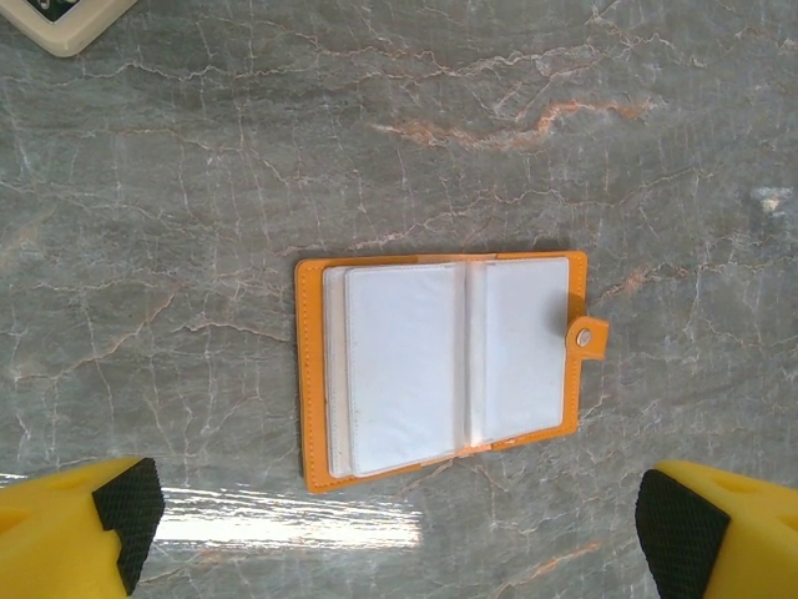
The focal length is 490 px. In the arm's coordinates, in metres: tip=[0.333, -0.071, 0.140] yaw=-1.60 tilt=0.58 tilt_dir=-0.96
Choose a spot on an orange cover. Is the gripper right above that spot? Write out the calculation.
Orange cover: pixel (586, 348)
Spot straight below the gripper: (262, 353)
Error right in the image ~ 0.161 m
Error up in the image ~ -0.011 m
Image right, in the arm's axes = (cos(yaw), sin(yaw)) = (cos(-1.60), sin(-1.60)) = (-0.029, -1.000)
Image up, in the arm's axes = (-sin(yaw), cos(yaw)) = (1.000, -0.029)
Move = error right * image right + error up * image up = 0.161 * (-0.029, -1.000) + (-0.011) * (1.000, -0.029) = (-0.016, -0.161) m
New position = tip + move = (0.333, -0.071) + (-0.016, -0.161) = (0.317, -0.232) m
Length of the move = sqrt((-0.016)**2 + (-0.161)**2) = 0.162 m
Lined up (within 0.02 m)? 0.162 >= 0.02, so no
